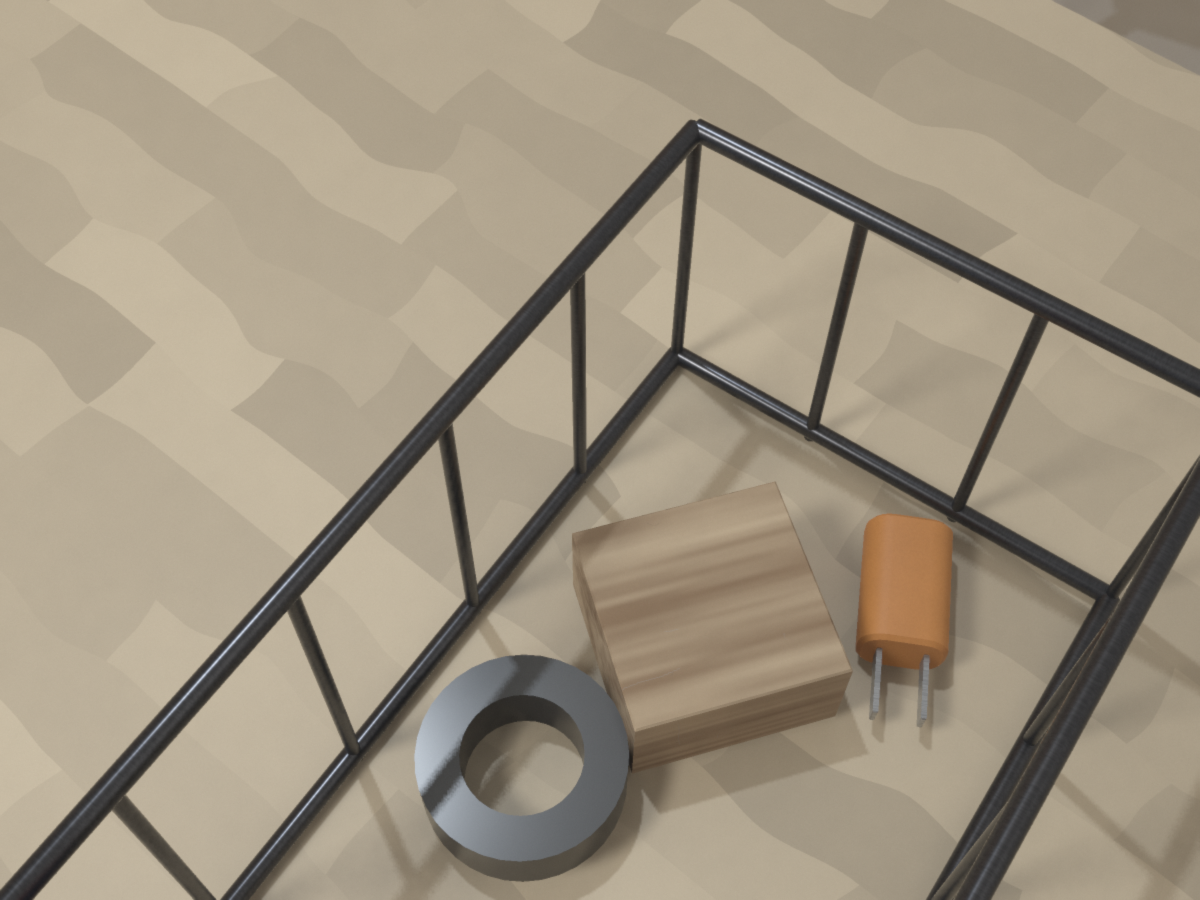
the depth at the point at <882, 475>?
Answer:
About 0.432m.
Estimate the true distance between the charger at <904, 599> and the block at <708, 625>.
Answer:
About 0.058m.
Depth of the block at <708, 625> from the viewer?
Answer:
About 0.376m.
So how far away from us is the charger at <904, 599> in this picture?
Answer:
About 0.396m.
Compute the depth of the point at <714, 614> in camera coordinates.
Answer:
About 0.378m.
